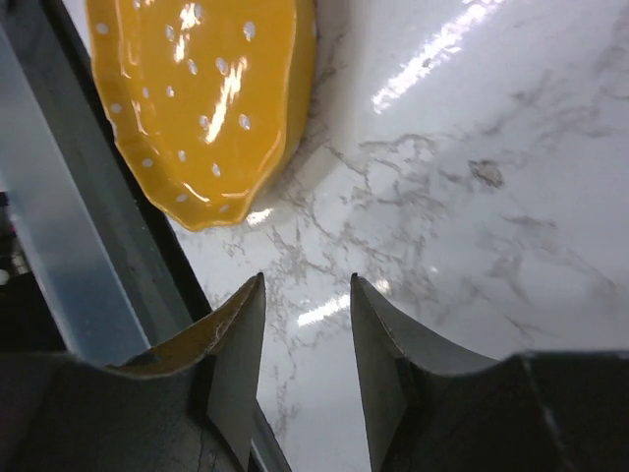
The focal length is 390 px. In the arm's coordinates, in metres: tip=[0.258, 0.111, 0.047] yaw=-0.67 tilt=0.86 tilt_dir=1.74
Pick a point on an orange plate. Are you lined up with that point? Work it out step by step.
Orange plate: pixel (203, 81)
Going straight down, the gripper lands at: (364, 259)
Error right in the picture ≈ -0.094 m
Error up in the picture ≈ 0.080 m
Picture right, in the arm's axes = (cos(yaw), sin(yaw)) = (cos(-0.67), sin(-0.67)) = (0.784, -0.621)
Picture up, in the arm's axes = (-sin(yaw), cos(yaw)) = (0.621, 0.784)
Move = error right * picture right + error up * picture up = -0.094 * (0.784, -0.621) + 0.080 * (0.621, 0.784) = (-0.024, 0.121) m
Goal = tip + move = (0.258, 0.111) + (-0.024, 0.121) = (0.234, 0.232) m
Length of the move = sqrt((-0.024)^2 + 0.121^2) = 0.123 m
Lined up (within 0.02 m)? 0.123 >= 0.02, so no
